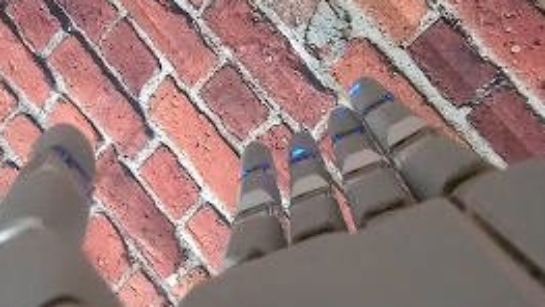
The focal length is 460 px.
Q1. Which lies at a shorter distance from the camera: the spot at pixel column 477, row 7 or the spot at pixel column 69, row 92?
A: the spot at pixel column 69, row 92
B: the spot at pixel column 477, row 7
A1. B

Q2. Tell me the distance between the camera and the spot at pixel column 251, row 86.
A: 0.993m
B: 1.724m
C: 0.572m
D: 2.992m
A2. C

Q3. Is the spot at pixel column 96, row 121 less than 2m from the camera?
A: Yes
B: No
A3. A

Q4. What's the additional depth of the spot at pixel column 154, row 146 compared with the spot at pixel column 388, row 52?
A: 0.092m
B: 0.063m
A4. A

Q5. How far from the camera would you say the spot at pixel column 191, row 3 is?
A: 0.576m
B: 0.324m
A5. A

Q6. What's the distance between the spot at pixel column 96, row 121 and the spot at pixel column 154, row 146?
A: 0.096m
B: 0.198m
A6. A

